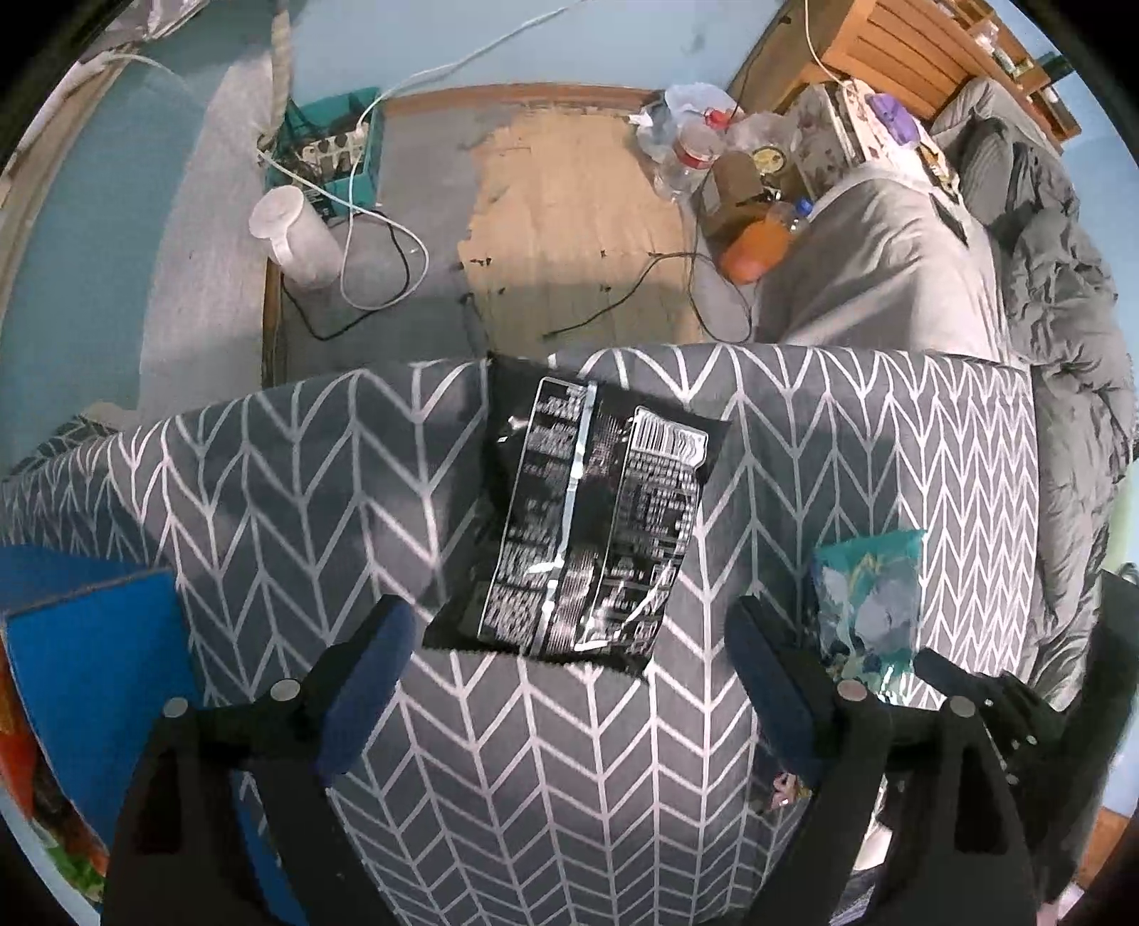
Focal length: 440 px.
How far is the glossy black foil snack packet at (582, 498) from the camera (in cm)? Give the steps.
Real span ≈ 9.8 cm
Edges: (545, 660), (610, 384)
Span in the image = √((610 − 545)² + (660 − 384)²) = 284 px
Depth = focal length × real span / span in the image = 440 × 9.8 / 284 = 15.2 cm
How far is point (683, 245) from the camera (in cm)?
93.1
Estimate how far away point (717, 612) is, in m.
0.182
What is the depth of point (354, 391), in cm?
16.0
